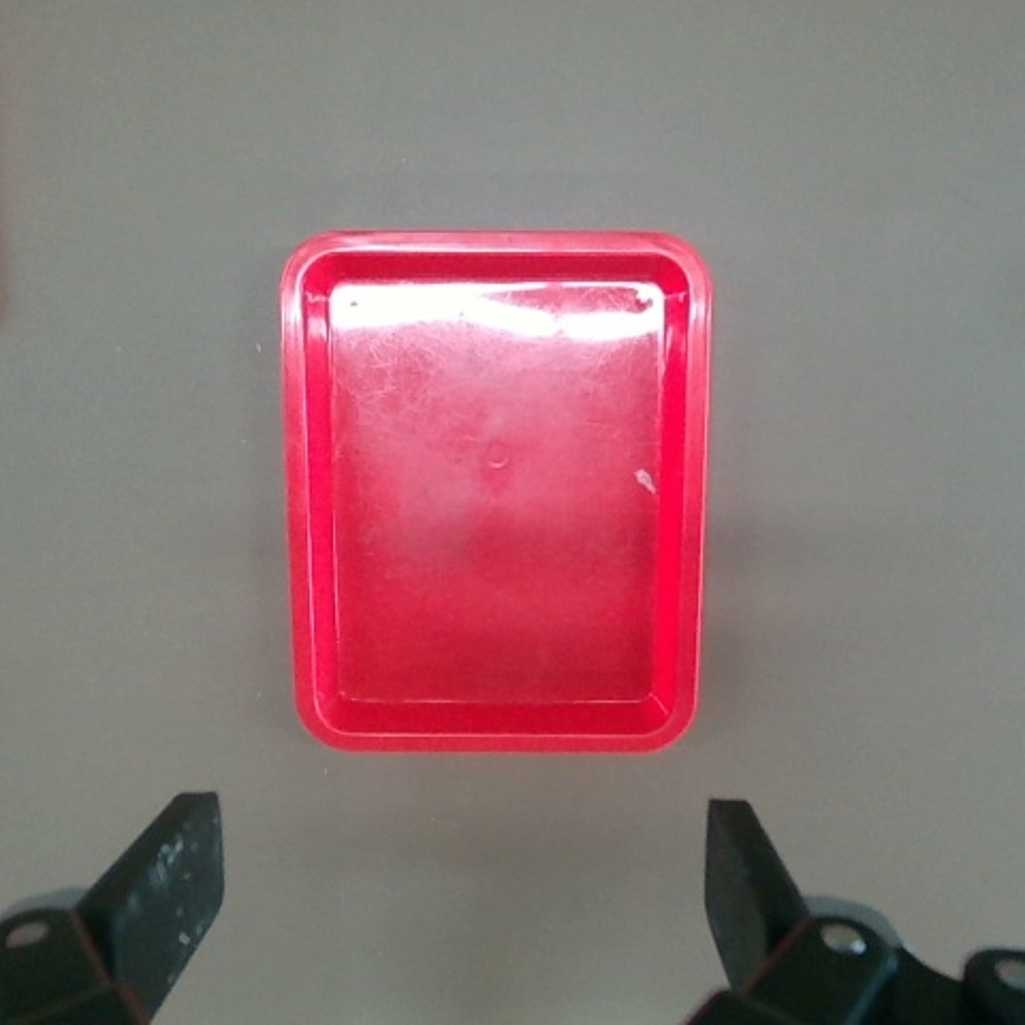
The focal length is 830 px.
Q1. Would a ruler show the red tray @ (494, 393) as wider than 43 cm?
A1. No

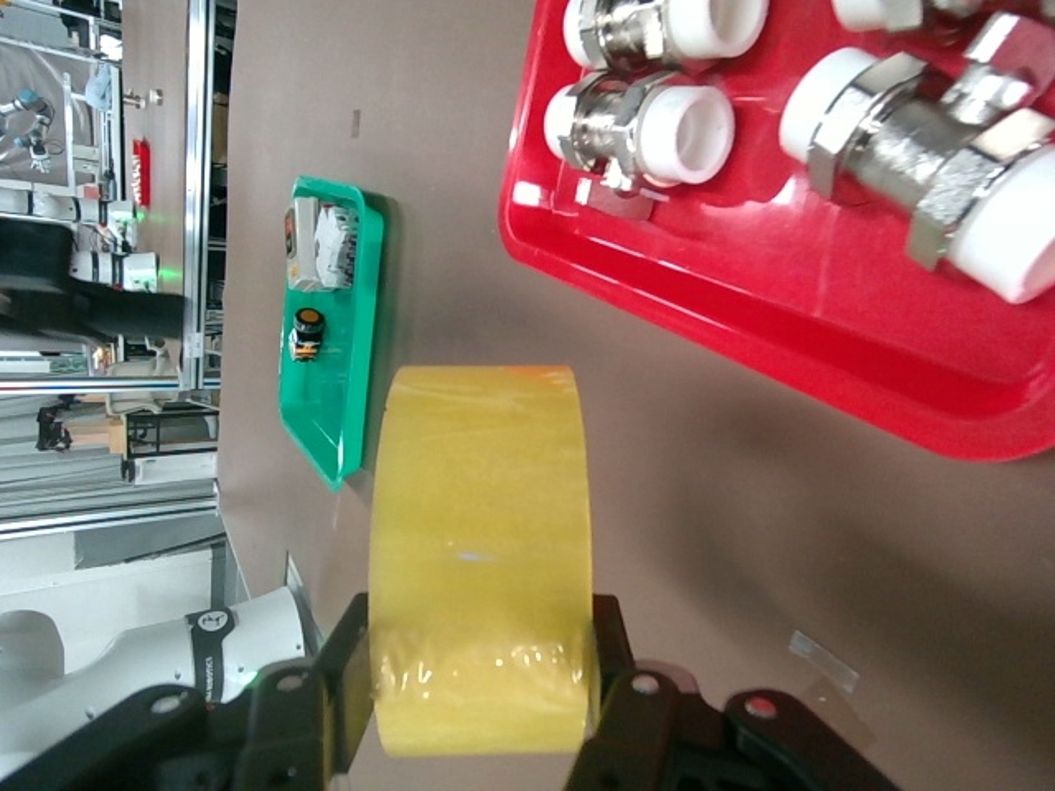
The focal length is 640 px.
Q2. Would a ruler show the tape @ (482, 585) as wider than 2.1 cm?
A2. Yes

